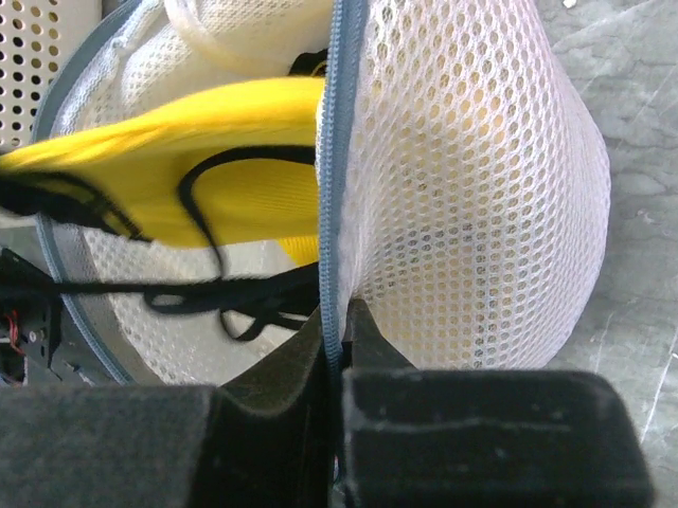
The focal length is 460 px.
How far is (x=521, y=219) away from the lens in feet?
0.40

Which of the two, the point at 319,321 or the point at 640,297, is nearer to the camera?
the point at 319,321

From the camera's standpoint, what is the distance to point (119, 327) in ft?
0.60

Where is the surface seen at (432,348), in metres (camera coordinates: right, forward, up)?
(0.030, 0.144, -0.030)

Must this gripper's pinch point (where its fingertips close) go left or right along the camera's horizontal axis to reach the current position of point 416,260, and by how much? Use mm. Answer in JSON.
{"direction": "right", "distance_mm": 20}

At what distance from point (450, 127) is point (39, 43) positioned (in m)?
0.31

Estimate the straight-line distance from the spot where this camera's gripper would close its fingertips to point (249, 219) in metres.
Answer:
0.04

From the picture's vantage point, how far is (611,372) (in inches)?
7.02

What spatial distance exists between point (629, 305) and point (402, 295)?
0.336 feet

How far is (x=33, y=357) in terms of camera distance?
446mm

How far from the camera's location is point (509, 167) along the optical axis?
0.12m

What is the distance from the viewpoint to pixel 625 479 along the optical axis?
2.8 cm

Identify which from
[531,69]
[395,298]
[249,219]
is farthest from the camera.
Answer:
[249,219]

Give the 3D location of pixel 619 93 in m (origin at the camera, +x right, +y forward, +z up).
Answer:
(0.106, 0.167, 0.061)

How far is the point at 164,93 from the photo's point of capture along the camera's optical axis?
6.57 inches

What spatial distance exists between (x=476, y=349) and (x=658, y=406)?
0.09m

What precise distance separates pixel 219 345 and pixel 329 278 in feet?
0.36

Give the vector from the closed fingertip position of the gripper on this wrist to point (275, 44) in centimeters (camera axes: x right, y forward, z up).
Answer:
(-2.3, 0.6, 8.9)

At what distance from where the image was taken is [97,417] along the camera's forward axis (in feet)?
0.11

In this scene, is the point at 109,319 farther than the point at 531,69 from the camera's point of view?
Yes

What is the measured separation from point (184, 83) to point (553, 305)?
0.481 ft

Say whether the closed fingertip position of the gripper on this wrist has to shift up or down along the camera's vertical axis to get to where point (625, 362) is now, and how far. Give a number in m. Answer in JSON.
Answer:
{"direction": "down", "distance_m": 0.025}

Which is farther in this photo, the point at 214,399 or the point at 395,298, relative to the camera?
the point at 395,298

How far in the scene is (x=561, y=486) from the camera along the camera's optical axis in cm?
2.8

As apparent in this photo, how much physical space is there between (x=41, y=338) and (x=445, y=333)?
41.5 centimetres

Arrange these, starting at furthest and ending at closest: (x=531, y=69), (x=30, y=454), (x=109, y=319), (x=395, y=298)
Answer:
(x=109, y=319)
(x=395, y=298)
(x=531, y=69)
(x=30, y=454)

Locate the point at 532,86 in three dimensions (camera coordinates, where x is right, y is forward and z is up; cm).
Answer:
(4.7, 10.9, 4.1)
